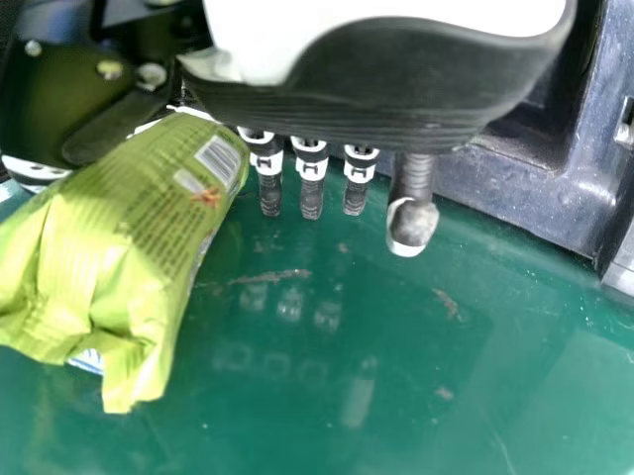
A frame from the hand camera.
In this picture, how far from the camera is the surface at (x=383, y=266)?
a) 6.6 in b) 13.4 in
a)
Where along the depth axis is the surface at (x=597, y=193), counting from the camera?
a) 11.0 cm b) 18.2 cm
b)
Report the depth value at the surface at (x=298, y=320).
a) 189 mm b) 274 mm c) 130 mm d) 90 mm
c)
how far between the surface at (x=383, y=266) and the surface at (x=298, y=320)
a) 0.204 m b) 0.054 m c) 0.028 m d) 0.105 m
b)
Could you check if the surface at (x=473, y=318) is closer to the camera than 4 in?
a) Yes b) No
b)
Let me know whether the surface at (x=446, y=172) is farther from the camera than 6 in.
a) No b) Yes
b)
